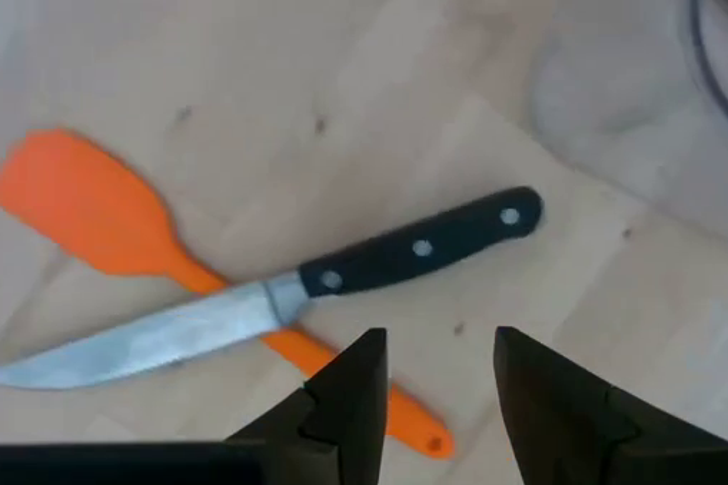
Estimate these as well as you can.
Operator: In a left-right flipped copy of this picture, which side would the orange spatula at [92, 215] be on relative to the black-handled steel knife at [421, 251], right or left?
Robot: right
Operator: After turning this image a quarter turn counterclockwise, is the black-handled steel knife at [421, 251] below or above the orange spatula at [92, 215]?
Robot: above
